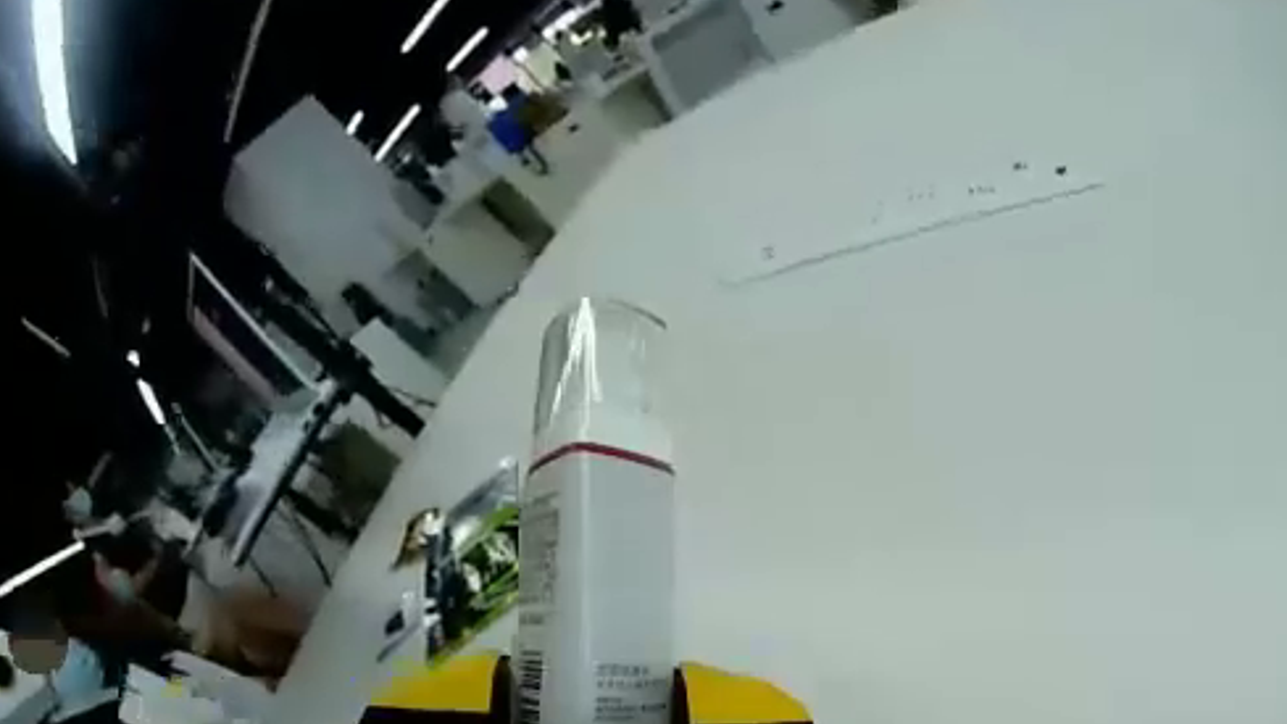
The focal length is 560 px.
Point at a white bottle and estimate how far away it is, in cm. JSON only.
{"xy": [593, 538], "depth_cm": 10.2}
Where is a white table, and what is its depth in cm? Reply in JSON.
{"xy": [1038, 409], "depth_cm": 17.4}
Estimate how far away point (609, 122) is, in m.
2.299
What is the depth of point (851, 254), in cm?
32.6
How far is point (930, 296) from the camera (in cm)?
25.4
